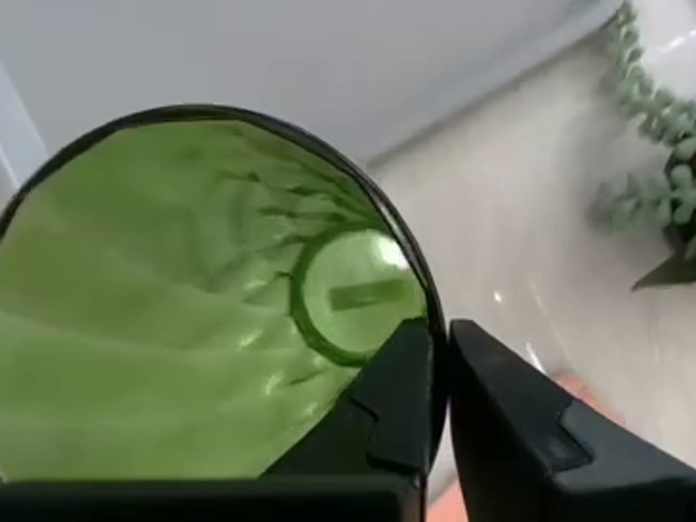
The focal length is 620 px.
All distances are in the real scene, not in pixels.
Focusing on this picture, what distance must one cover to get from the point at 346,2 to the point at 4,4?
196 millimetres

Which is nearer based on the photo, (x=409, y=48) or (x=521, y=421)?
(x=521, y=421)

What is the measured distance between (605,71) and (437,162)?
107mm

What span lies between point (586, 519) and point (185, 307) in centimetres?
11.0

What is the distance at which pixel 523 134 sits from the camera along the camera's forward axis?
35.5 centimetres

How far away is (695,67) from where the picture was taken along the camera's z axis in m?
0.316

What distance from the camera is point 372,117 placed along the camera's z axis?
32.9cm

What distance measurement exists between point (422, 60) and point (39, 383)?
0.846 feet

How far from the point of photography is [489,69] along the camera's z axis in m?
0.319

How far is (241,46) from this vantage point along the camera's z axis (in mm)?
339

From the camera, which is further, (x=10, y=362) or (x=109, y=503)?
(x=10, y=362)

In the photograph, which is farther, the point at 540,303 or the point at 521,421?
the point at 540,303

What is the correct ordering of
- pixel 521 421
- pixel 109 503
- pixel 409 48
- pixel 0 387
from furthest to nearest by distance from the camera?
pixel 409 48 > pixel 0 387 > pixel 521 421 > pixel 109 503

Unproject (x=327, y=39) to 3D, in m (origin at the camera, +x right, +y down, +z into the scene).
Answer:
(-0.011, -0.119, 0.333)

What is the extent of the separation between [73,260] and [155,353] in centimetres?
2.6

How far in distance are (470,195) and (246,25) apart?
0.512 ft

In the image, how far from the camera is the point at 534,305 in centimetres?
35.9

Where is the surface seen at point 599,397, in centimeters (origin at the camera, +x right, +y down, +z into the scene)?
(14.9, 8.0, 35.5)

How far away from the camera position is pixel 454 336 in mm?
96

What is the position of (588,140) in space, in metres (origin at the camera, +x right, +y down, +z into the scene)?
(0.141, -0.071, 0.351)

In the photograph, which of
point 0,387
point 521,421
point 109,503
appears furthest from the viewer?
point 0,387

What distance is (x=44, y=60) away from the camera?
1.168 ft

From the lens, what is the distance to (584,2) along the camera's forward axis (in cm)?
31.6
